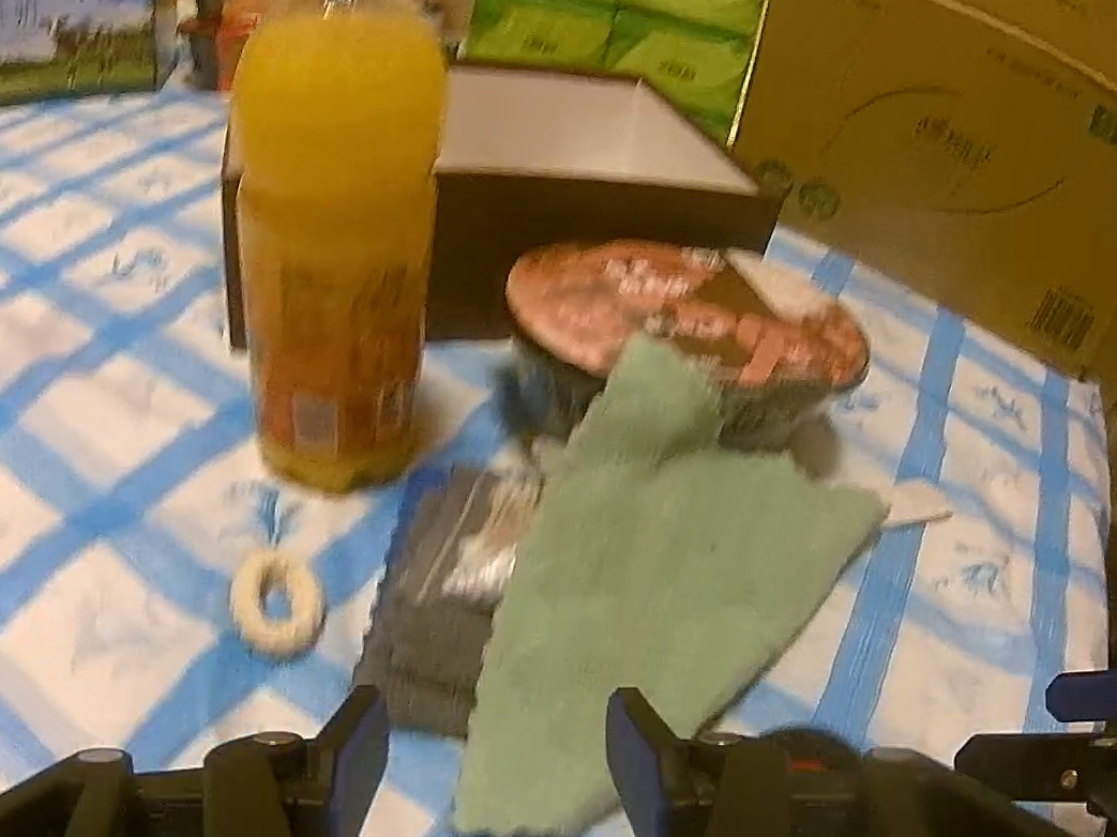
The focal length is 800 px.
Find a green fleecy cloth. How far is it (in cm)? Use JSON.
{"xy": [627, 581], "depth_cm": 33.2}
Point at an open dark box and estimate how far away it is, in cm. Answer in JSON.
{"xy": [606, 186], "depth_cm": 42.8}
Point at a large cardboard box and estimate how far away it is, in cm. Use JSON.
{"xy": [980, 88], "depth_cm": 50.7}
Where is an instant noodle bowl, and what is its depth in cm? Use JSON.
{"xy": [690, 334], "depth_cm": 38.1}
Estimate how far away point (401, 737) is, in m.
0.309
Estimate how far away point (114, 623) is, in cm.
31.9
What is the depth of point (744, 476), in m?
0.385
